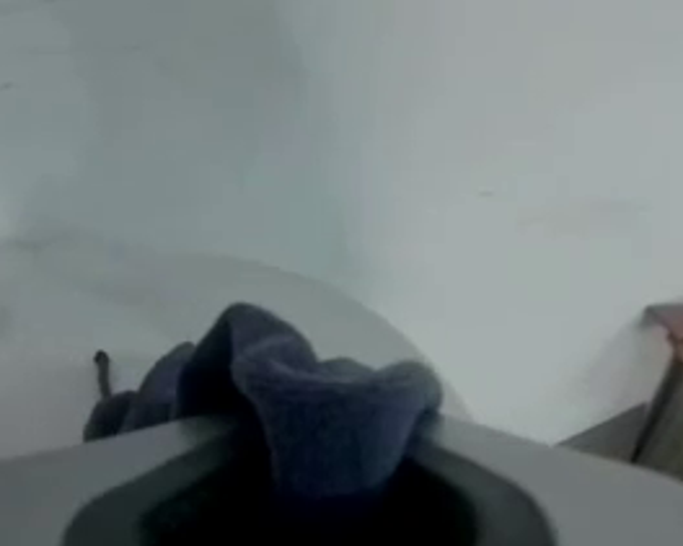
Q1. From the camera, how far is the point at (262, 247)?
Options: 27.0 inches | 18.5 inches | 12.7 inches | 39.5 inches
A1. 18.5 inches

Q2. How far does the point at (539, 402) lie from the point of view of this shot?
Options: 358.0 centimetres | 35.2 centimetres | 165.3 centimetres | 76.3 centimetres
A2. 76.3 centimetres

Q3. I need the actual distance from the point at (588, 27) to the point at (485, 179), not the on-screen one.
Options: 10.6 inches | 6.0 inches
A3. 10.6 inches

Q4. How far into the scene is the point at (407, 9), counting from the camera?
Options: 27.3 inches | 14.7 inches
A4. 14.7 inches

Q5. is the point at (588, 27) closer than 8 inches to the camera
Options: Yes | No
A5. No

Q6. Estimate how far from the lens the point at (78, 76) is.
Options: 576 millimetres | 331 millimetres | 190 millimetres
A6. 331 millimetres

